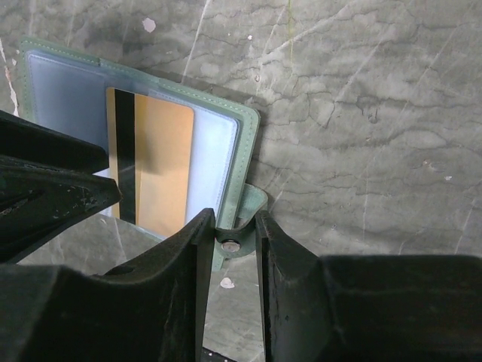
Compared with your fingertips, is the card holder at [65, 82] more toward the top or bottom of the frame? The card holder at [65, 82] is nearer the top of the frame than the fingertips.
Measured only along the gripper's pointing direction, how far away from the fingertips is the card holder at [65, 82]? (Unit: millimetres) 76 mm forward.
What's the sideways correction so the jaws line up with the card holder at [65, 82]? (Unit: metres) 0.107 m left, more or less.
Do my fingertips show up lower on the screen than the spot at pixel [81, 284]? No.
